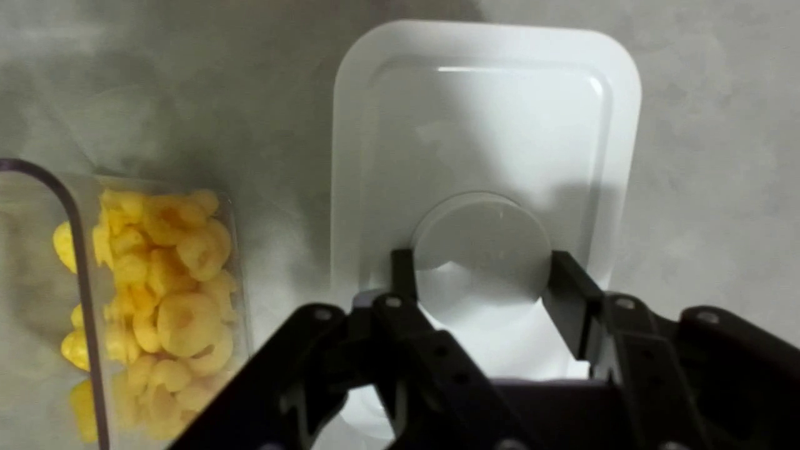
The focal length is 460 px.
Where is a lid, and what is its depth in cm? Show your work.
Location: (484, 108)
Edge pixels: (332, 189), (621, 209)
Span in the image = √((621 − 332)² + (209 − 189)²) = 290 px
Actual span ≈ 10.6 cm
Distance = focal length × actual span / span in the image = 460 × 10.6 / 290 = 16.8 cm
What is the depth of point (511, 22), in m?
0.285
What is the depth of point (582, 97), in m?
0.155
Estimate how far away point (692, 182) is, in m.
0.295
